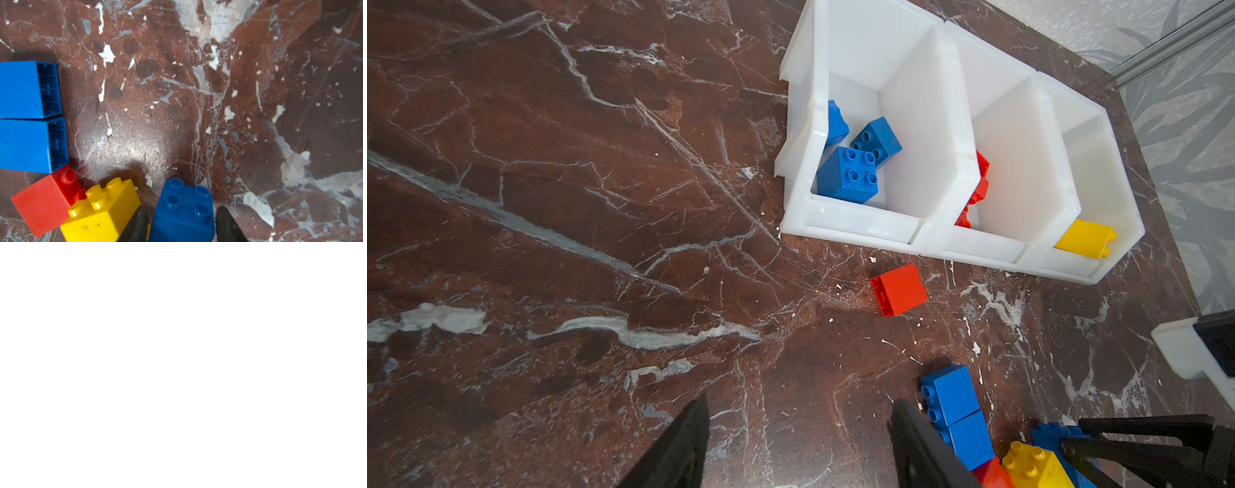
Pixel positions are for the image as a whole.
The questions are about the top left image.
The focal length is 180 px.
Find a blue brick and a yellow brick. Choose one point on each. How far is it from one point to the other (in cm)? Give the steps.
Blue brick: pixel (181, 226), depth ≈ 8.6 cm
Yellow brick: pixel (96, 216), depth ≈ 9.5 cm
Gap in the image plane ≈ 4.4 cm
Depth gap = 9.5 - 8.6 = 0.9 cm
Straight-line distance = √(gap in the image plane² + depth gap²) = √(4.4² + 0.9²) = 4.5 cm
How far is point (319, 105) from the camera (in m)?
0.102
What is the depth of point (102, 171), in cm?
12.6
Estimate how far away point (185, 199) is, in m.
0.101
